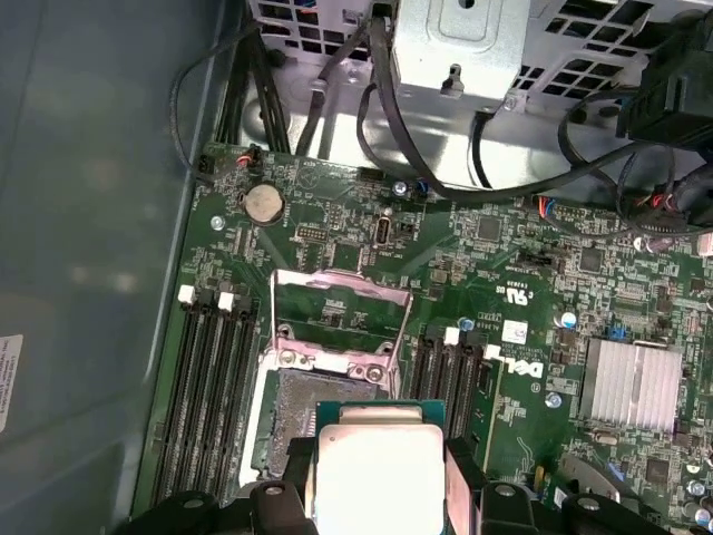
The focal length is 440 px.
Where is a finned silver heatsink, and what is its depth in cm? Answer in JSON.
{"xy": [630, 390], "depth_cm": 22.7}
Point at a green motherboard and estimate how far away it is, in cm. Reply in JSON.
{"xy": [488, 273], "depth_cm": 24.0}
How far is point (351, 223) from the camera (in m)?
0.24
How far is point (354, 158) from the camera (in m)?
0.26
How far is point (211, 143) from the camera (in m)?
0.24
